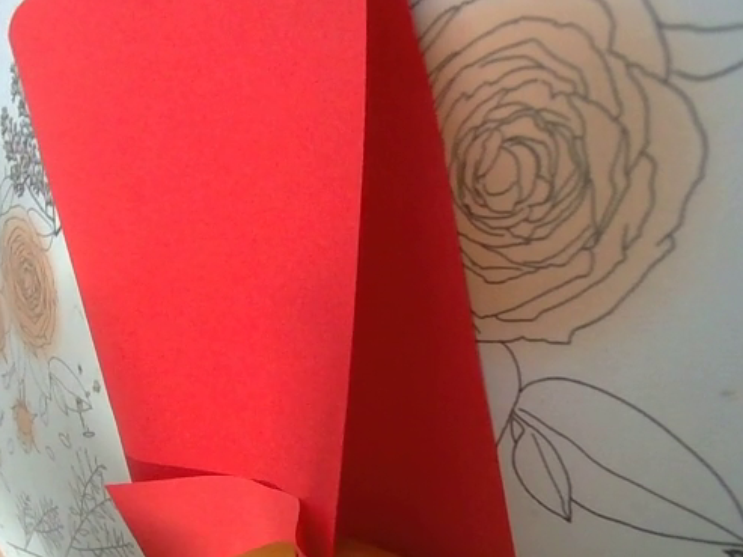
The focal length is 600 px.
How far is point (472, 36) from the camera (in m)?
0.07
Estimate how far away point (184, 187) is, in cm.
10.4
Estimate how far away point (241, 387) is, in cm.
10.6
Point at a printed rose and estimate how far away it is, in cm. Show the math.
Pixel: (574, 145)
Opposite edges: (449, 180), (700, 131)
Size in the image = √((700 − 449)² + (180 − 131)²) = 256 px
True size ≈ 2.5 cm
Depth = focal length × true size / size in the image = 600 × 2.5 / 256 = 5.9 cm
